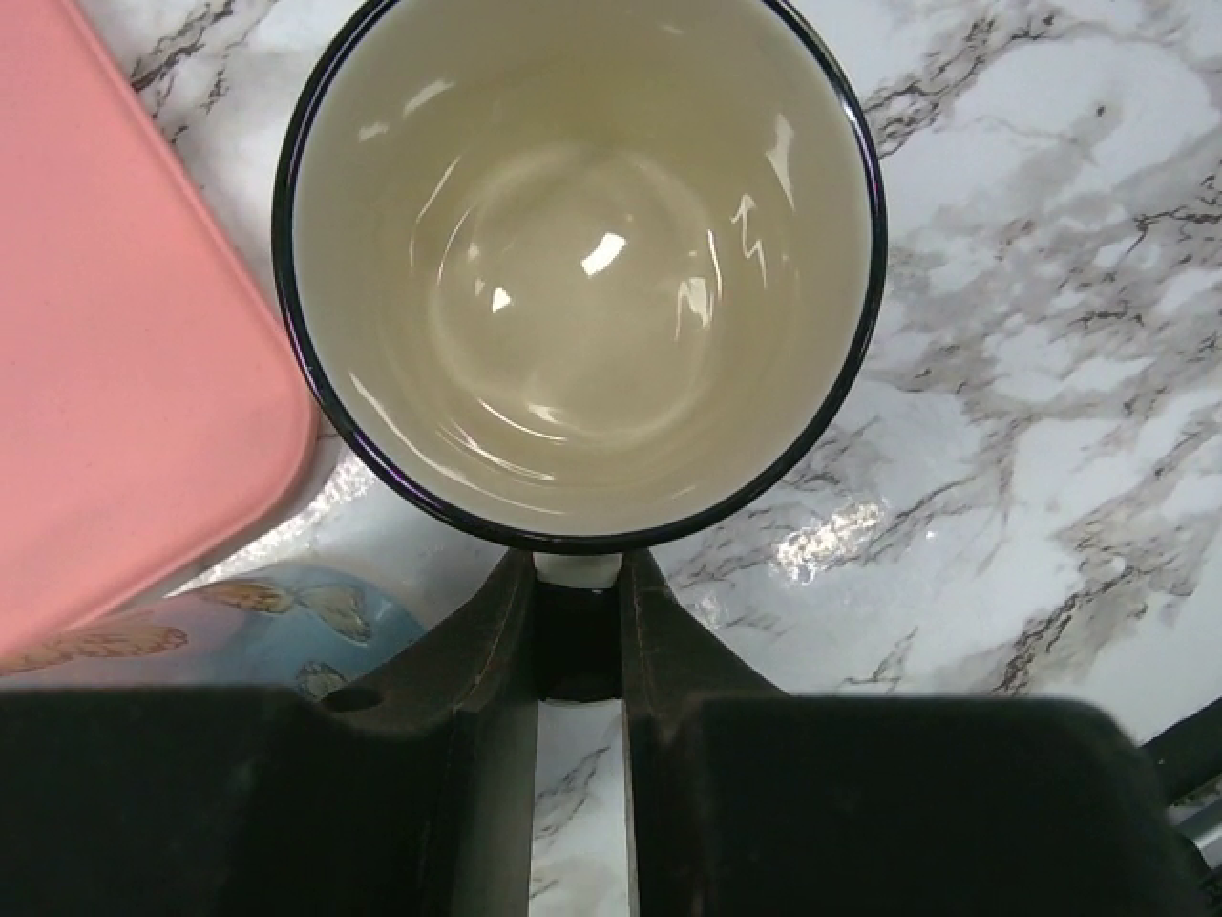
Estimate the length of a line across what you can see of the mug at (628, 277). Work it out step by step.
Real size ≈ 9.2 cm
Endpoints: (275, 277), (883, 277)
Apparent size = 883 - 275 = 608 px
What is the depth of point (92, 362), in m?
0.200
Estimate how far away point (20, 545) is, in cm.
19.9
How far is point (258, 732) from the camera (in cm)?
3.3
